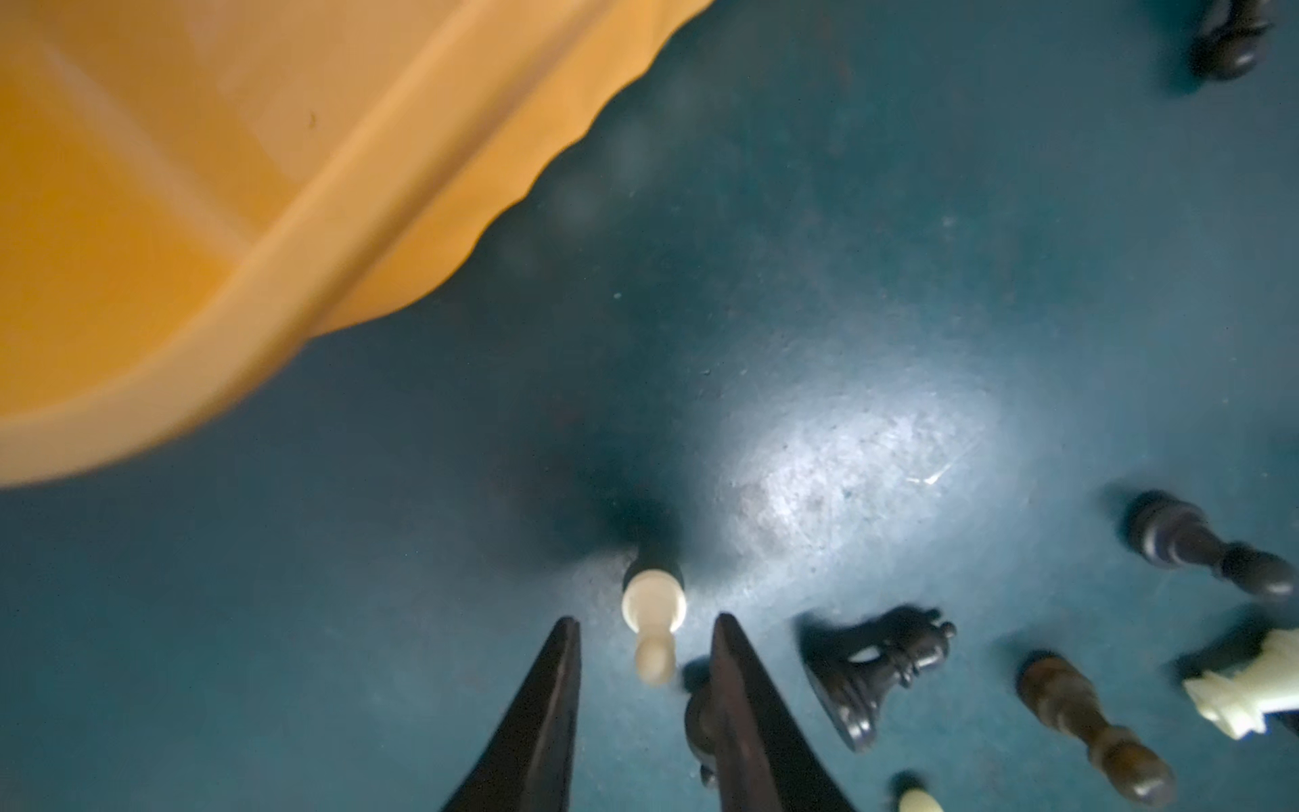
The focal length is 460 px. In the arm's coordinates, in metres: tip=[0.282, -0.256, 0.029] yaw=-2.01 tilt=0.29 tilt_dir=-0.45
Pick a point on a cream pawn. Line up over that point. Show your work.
Cream pawn: at (654, 605)
Spot straight below the gripper: (644, 650)
Error right in the image: about 0.002 m
Error up in the image: about 0.002 m
Image right, in the arm's axes = (cos(yaw), sin(yaw)) = (cos(-2.01), sin(-2.01)) = (-0.425, -0.905)
Image up, in the arm's axes = (-sin(yaw), cos(yaw)) = (0.905, -0.425)
Move = error right * image right + error up * image up = 0.002 * (-0.425, -0.905) + 0.002 * (0.905, -0.425) = (0.001, -0.003) m
Target = tip + move = (0.282, -0.256) + (0.001, -0.003) = (0.283, -0.259) m
Distance to move = sqrt(0.001^2 + (-0.003)^2) = 0.003 m
Lined up already (within 0.02 m)? 0.003 < 0.02, so yes
